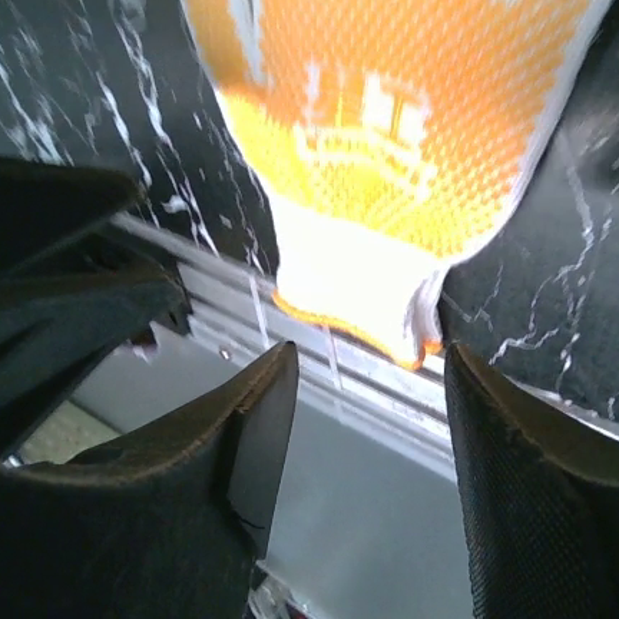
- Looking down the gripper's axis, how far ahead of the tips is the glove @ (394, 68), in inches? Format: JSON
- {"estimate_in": 2.9}
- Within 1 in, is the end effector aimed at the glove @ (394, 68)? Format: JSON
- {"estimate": false}
